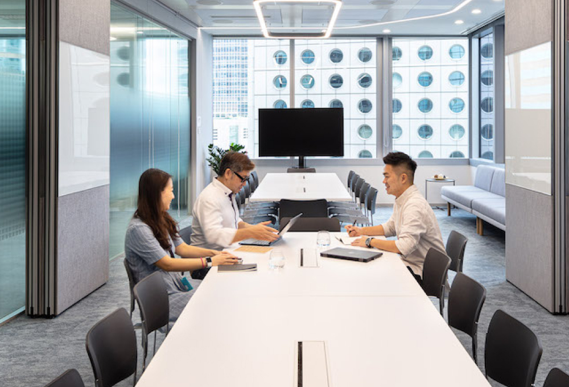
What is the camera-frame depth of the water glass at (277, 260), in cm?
320.3
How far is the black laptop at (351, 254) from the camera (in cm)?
349.8
